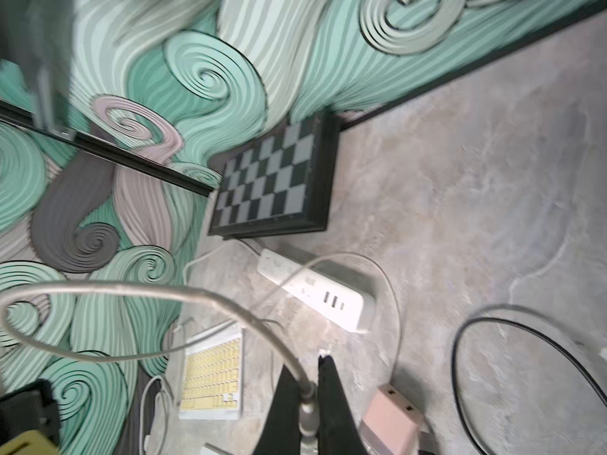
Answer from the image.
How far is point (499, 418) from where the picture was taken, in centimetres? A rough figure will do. About 19 cm.
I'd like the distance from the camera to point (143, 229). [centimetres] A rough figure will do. 73 cm.
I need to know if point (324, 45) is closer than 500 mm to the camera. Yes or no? Yes
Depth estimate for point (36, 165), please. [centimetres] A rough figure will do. Estimated at 59 cm.
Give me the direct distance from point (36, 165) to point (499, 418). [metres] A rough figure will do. I get 0.90 m.
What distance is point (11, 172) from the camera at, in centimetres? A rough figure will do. 56 cm from the camera.
